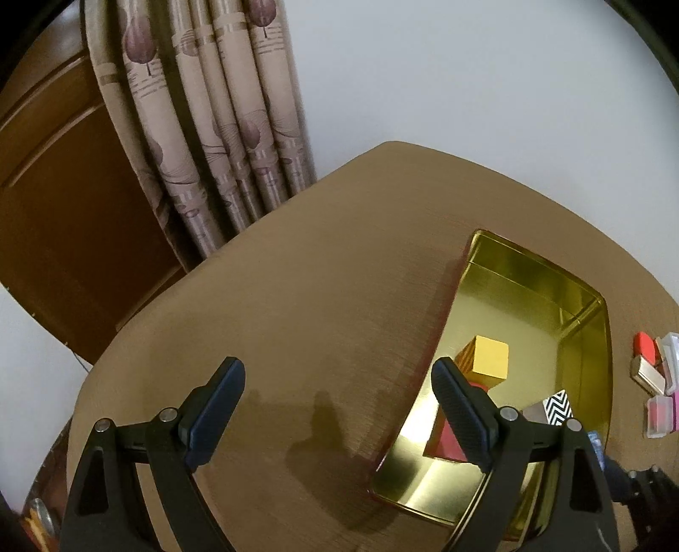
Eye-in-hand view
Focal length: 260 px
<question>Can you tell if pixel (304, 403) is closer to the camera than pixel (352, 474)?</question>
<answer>nope</answer>
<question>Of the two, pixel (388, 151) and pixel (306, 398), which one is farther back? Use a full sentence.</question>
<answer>Of pixel (388, 151) and pixel (306, 398), the one farther from the camera is pixel (388, 151).</answer>
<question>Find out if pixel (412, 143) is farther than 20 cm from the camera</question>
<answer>yep</answer>
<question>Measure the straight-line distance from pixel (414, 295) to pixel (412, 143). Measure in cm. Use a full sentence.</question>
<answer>In the real scene, pixel (414, 295) and pixel (412, 143) are separated by 41 cm, point to point.</answer>
